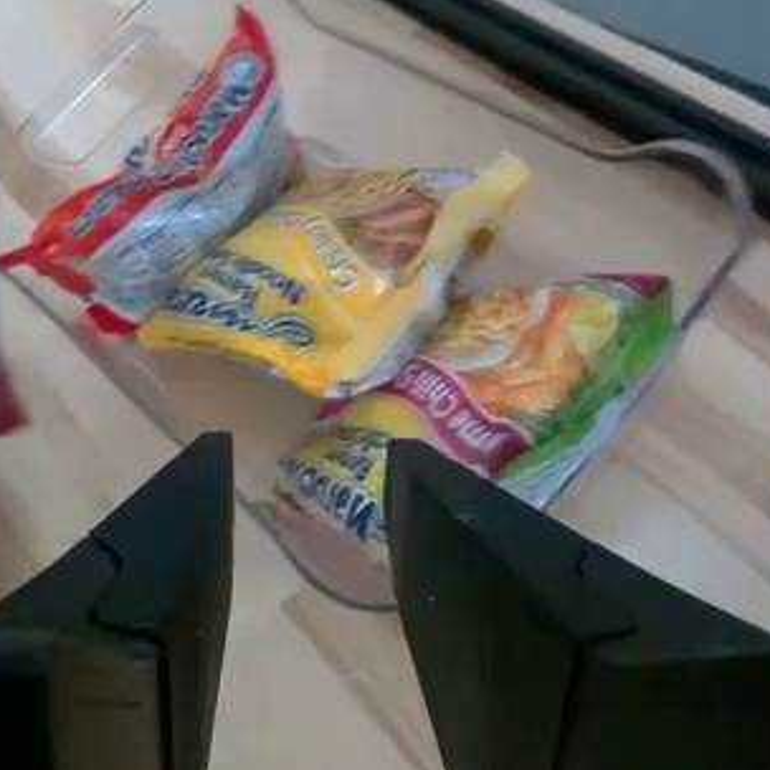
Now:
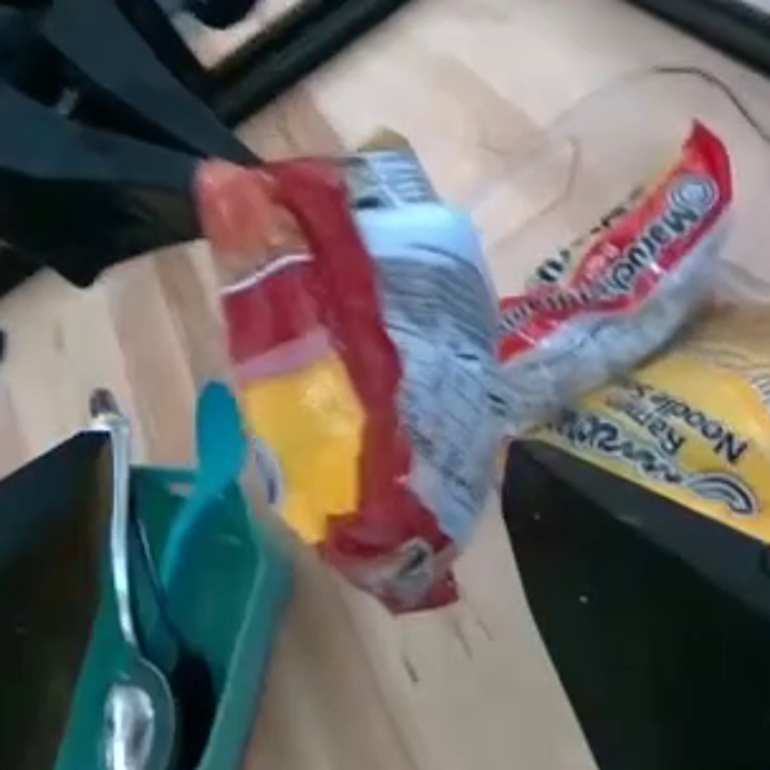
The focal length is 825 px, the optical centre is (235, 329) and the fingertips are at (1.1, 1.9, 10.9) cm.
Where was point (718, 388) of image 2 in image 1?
[283, 243]
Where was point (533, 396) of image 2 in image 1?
[137, 278]
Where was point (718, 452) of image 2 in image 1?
[283, 297]
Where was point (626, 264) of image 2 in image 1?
[195, 141]
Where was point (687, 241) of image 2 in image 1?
[244, 115]
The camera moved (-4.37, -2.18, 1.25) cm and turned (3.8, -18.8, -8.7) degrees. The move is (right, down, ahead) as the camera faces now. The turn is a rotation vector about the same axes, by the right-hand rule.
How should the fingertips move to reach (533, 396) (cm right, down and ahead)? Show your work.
In image 1: (137, 278)
Lens distortion: small
Without the rotation = (137, 278) rotated by (-3.8, 18.8, 8.7) degrees = (415, 339)
Parallax in x = 415 - 533 = -118 px
Pixels from centre = 415 - 235 = 180 px
Depth = (focal length × move right - pixels from centre × move ahead) / parallax = (825 × (-4.37) - 180 × 1.25) / (-118) = (-3605.25 - 225) / (-118) = -3830.25 / (-118) = 32.5 cm
Right of the camera = (x - centre x) × depth / focal length = (533 - 235) × 32.5 / 825 = 11.7 cm
Down from the camera = (y - centre y) × depth / focal length = (396 - 329) × 32.5 / 825 = 2.6 cm
From the fingertips = (right, down, depth) - fingertips = (11.7, 2.6, 32.5) - (1.1, 1.9, 10.9) = (10.6, 0.7, 21.6) cm
Between the fingers? no
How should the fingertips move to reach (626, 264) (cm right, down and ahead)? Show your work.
In image 1: (195, 141)
Lens distortion: small
Without the rotation = (195, 141) rotated by (-3.8, 18.8, 8.7) degrees = (496, 208)
Parallax in x = 496 - 626 = -130 px
Pixels from centre = 496 - 235 = 261 px
Depth = (focal length × move right - pixels from centre × move ahead) / parallax = (825 × (-4.37) - 261 × 1.25) / (-130) = (-3605.25 - 326.25) / (-130) = -3931.5 / (-130) = 30.2 cm
Right of the camera = (x - centre x) × depth / focal length = (626 - 235) × 30.2 / 825 = 14.3 cm
Down from the camera = (y - centre y) × depth / focal length = (264 - 329) × 30.2 / 825 = -2.4 cm
From the fingertips = (right, down, depth) - fingertips = (14.3, -2.4, 30.2) - (1.1, 1.9, 10.9) = (13.2, -4.3, 19.3) cm
Between the fingers? no
